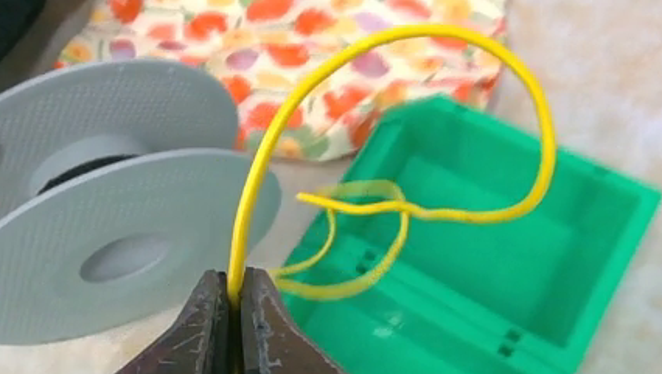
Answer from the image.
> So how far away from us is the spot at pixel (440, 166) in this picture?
Approximately 49.5cm
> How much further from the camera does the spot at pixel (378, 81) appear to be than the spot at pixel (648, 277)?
Approximately 7.1cm
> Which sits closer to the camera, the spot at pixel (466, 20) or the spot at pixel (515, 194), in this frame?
The spot at pixel (515, 194)
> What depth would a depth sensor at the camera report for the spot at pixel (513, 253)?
Approximately 46.8cm
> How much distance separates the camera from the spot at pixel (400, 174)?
Approximately 49.3cm
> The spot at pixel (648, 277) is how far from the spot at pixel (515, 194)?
Approximately 9.8cm
